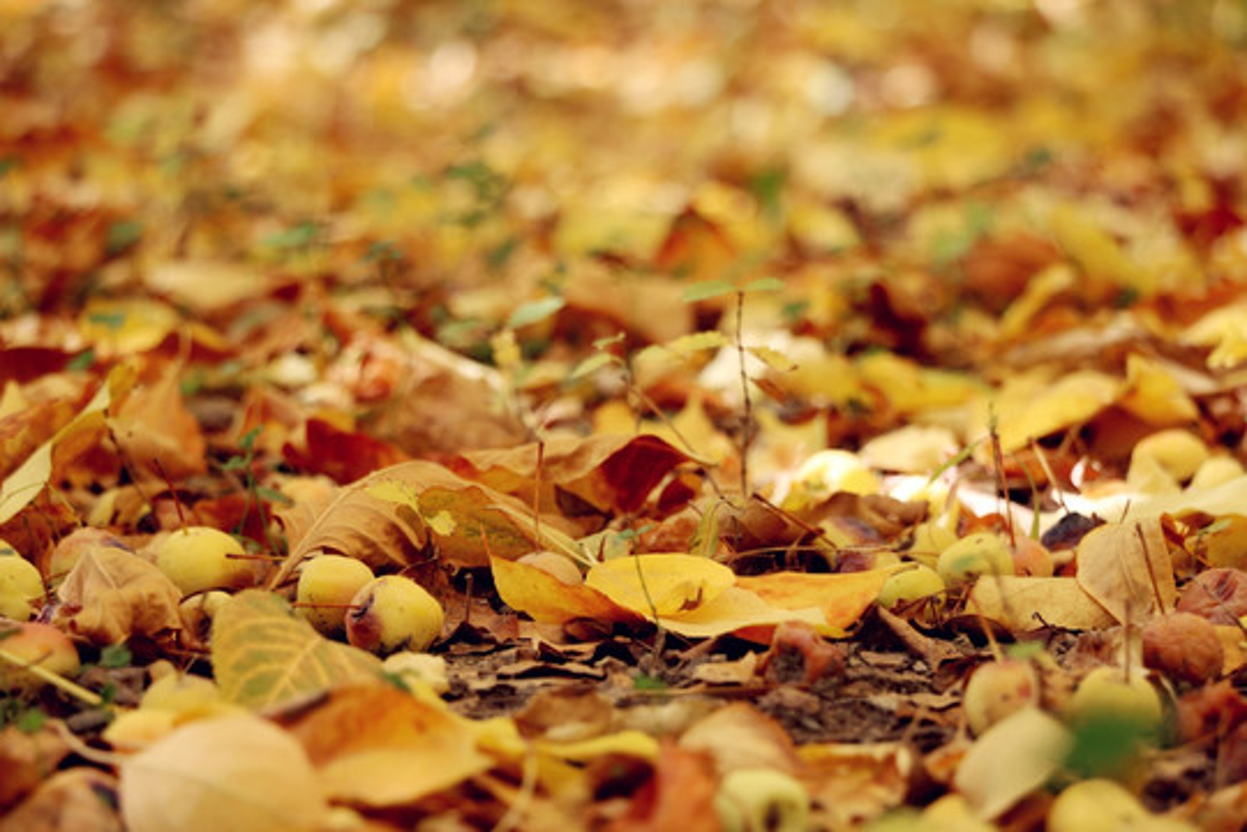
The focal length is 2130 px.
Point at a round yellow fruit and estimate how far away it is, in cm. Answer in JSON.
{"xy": [393, 615], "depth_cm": 58.6}
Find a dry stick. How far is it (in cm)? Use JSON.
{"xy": [747, 398], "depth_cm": 67.7}
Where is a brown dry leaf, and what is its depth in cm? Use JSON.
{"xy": [419, 521], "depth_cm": 64.3}
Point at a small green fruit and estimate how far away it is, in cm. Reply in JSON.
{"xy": [204, 560], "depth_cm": 62.2}
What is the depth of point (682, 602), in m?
0.589
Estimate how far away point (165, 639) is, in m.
0.583
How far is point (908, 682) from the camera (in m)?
0.576
